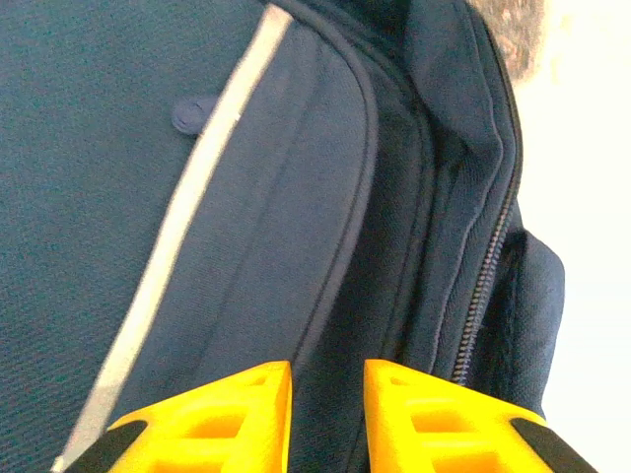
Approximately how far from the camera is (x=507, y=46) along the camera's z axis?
8.26 inches

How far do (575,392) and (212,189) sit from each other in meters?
0.184

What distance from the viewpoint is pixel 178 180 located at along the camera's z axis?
0.132 m

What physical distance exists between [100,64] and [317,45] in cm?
8.0

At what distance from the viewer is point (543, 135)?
0.200m

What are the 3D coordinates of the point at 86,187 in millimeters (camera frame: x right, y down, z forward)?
(-82, -17, 134)

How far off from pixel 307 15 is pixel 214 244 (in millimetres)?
87

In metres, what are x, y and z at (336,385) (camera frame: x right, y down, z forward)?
(0.005, 0.050, 0.128)

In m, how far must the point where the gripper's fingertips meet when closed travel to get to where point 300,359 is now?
0.025

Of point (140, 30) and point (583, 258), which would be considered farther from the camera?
point (583, 258)

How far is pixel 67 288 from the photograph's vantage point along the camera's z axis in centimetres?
13.0

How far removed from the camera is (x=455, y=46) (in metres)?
0.125

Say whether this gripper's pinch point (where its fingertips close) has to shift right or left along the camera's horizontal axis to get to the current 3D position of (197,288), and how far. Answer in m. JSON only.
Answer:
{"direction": "left", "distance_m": 0.041}

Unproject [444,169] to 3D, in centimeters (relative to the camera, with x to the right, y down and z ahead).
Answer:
(4.4, -2.4, 13.7)

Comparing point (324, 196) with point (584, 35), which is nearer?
point (324, 196)

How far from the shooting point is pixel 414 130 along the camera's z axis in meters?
0.143

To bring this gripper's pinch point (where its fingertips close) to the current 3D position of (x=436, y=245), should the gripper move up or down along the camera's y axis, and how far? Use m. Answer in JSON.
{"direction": "up", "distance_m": 0.032}

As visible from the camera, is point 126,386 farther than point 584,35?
No

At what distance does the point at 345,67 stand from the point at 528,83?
0.421 feet

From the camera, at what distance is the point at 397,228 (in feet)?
0.441

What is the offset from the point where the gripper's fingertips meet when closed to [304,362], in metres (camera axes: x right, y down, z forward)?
(-0.006, 0.003, 0.024)

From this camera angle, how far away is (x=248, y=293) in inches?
4.81

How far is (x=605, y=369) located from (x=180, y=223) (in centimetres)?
19.8

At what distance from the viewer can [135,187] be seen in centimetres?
13.4
